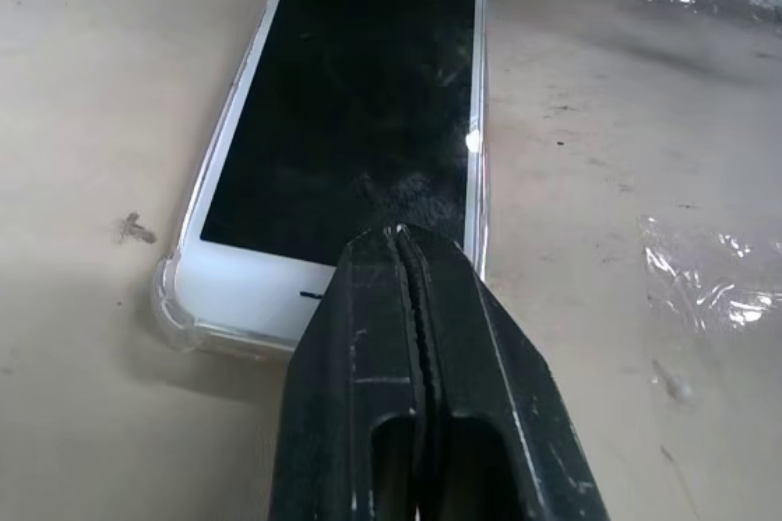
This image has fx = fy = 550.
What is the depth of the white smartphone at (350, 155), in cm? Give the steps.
Real size ≈ 6.2 cm
Endpoints: (207, 155), (483, 155)
Size in pixels = 483 − 207 = 276 px
Depth = focal length × real size ÷ size in pixels = 550 × 6.2 ÷ 276 = 12.4 cm
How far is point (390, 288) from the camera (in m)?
0.076
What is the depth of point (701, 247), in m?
0.125
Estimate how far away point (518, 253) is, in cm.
11.7
